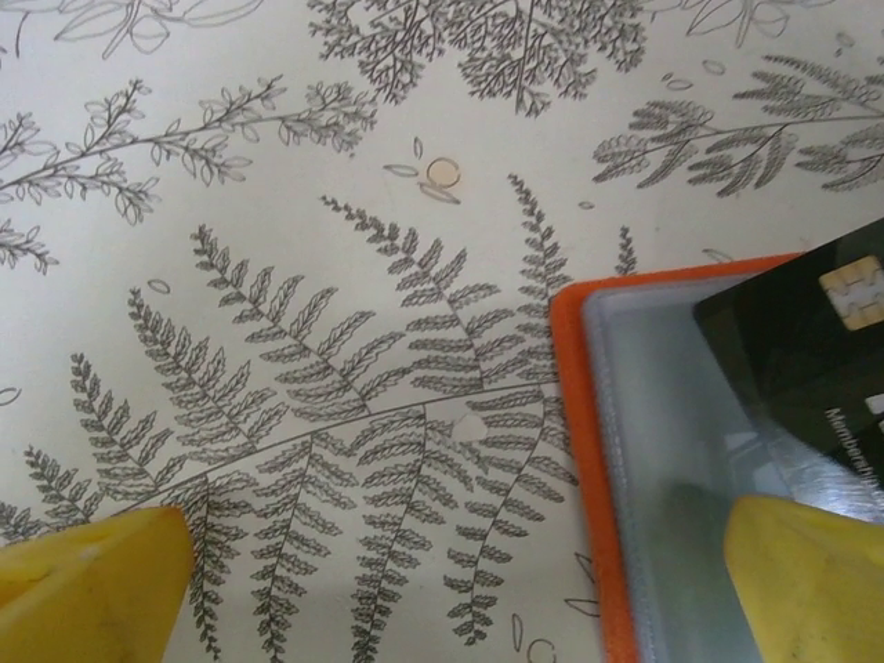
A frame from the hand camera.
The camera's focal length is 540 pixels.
Is the dark chip card inside 0.05 m of the manipulator's finger tips? Yes or no?

no

